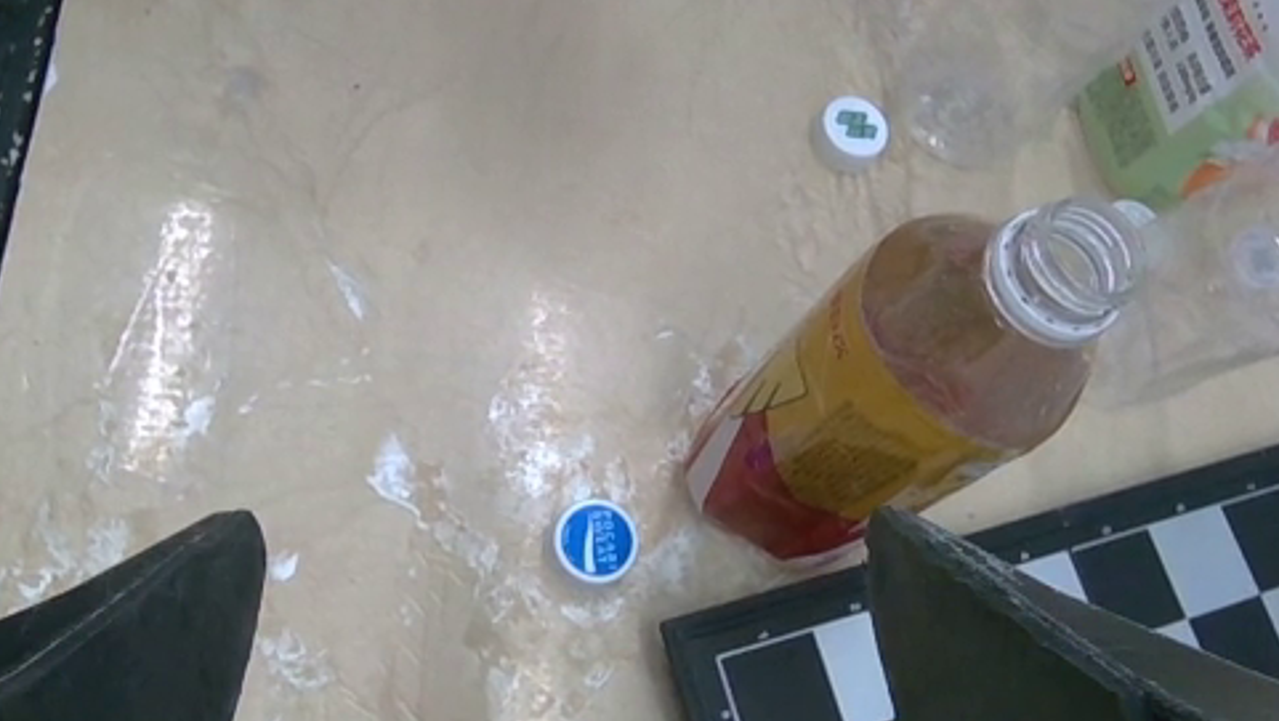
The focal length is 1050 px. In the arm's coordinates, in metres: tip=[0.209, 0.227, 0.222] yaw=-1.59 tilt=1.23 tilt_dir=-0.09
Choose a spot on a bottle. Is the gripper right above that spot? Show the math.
Bottle: at (942, 360)
Spot straight below the gripper: (437, 676)
Error right in the image ≈ 0.101 m
Error up in the image ≈ 0.059 m
Image right, in the arm's axes = (cos(yaw), sin(yaw)) = (cos(-1.59), sin(-1.59)) = (-0.019, -1.000)
Image up, in the arm's axes = (-sin(yaw), cos(yaw)) = (1.000, -0.019)
Move = error right · image right + error up · image up = 0.101 · (-0.019, -1.000) + 0.059 · (1.000, -0.019) = (0.057, -0.102) m
New position = tip + move = (0.209, 0.227) + (0.057, -0.102) = (0.266, 0.125) m
Distance to move = √(0.057² + (-0.102)²) = 0.117 m
Lined up (within 0.02 m)? 0.117 ≥ 0.02, so no
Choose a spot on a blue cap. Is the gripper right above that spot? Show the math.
Blue cap: at (594, 538)
Spot straight below the gripper: (437, 676)
Error right in the image ≈ 0.049 m
Error up in the image ≈ 0.045 m
Image right, in the arm's axes = (cos(yaw), sin(yaw)) = (cos(-1.59), sin(-1.59)) = (-0.019, -1.000)
Image up, in the arm's axes = (-sin(yaw), cos(yaw)) = (1.000, -0.019)
Move = error right · image right + error up · image up = 0.049 · (-0.019, -1.000) + 0.045 · (1.000, -0.019) = (0.044, -0.050) m
New position = tip + move = (0.209, 0.227) + (0.044, -0.050) = (0.253, 0.177) m
Distance to move = √(0.044² + (-0.050)²) = 0.067 m
Lined up (within 0.02 m)? 0.067 ≥ 0.02, so no
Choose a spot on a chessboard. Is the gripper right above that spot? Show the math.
Chessboard: at (1256, 560)
Spot straight below the gripper: (437, 676)
Error right in the image ≈ 0.305 m
Error up in the image ≈ 0.047 m
Image right, in the arm's axes = (cos(yaw), sin(yaw)) = (cos(-1.59), sin(-1.59)) = (-0.019, -1.000)
Image up, in the arm's axes = (-sin(yaw), cos(yaw)) = (1.000, -0.019)
Move = error right · image right + error up · image up = 0.305 · (-0.019, -1.000) + 0.047 · (1.000, -0.019) = (0.041, -0.306) m
New position = tip + move = (0.209, 0.227) + (0.041, -0.306) = (0.250, -0.079) m
Distance to move = √(0.041² + (-0.306)²) = 0.309 m
Lined up (within 0.02 m)? 0.309 ≥ 0.02, so no
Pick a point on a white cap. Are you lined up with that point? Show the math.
White cap: at (849, 134)
Spot straight below the gripper: (437, 676)
Error right in the image ≈ 0.157 m
Error up in the image ≈ 0.220 m
Image right, in the arm's axes = (cos(yaw), sin(yaw)) = (cos(-1.59), sin(-1.59)) = (-0.019, -1.000)
Image up, in the arm's axes = (-sin(yaw), cos(yaw)) = (1.000, -0.019)
Move = error right · image right + error up · image up = 0.157 · (-0.019, -1.000) + 0.220 · (1.000, -0.019) = (0.217, -0.161) m
New position = tip + move = (0.209, 0.227) + (0.217, -0.161) = (0.426, 0.066) m
Distance to move = √(0.217² + (-0.161)²) = 0.270 m
Lined up (within 0.02 m)? 0.270 ≥ 0.02, so no
